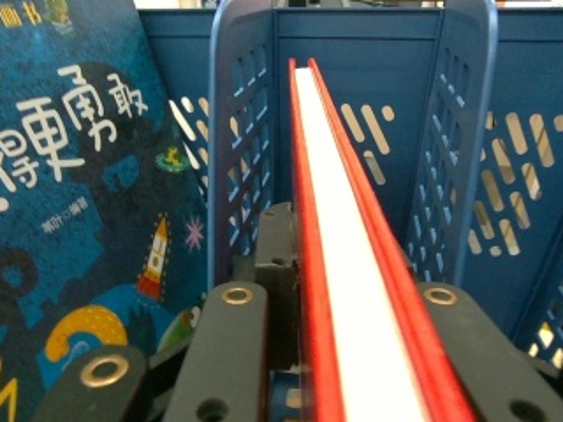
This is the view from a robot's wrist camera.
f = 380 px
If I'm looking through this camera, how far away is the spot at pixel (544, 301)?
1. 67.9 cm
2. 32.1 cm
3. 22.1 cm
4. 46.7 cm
3
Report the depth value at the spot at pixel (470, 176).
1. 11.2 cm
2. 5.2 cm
1
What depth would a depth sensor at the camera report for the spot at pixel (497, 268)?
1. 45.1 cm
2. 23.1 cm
2
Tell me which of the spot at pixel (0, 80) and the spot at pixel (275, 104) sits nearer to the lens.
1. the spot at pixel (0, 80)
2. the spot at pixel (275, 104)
1
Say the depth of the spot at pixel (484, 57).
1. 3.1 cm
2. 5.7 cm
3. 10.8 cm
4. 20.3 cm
3
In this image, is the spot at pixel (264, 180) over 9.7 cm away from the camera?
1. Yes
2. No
1
